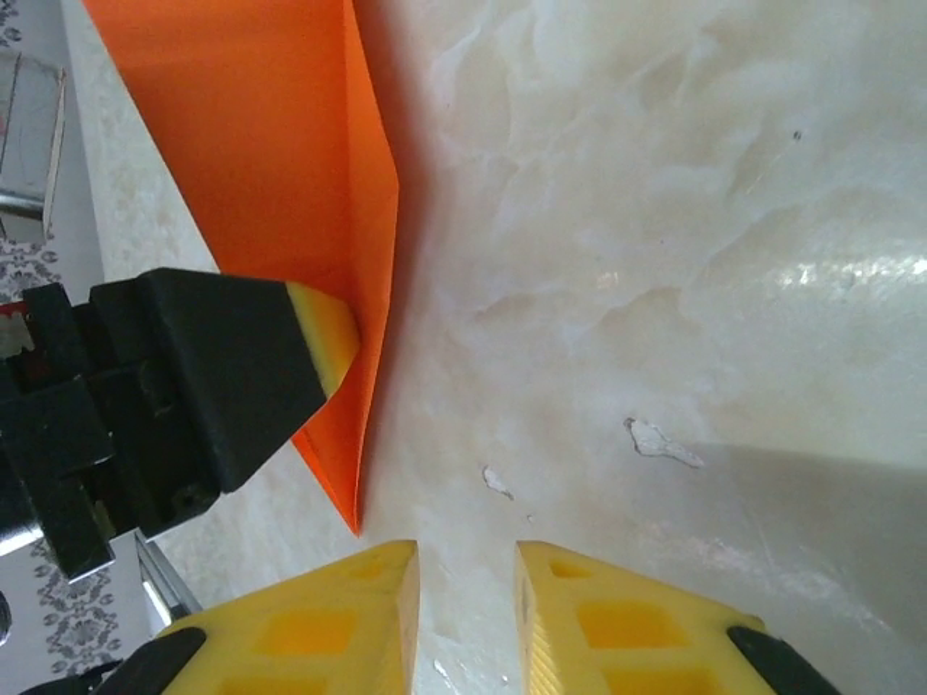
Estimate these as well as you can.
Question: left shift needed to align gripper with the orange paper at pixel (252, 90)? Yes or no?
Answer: yes

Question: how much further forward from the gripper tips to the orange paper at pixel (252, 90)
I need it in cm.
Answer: 11.6 centimeters

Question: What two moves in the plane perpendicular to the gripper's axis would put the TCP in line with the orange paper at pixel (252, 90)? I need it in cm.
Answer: left: 6.2 centimeters; up: 7.0 centimeters

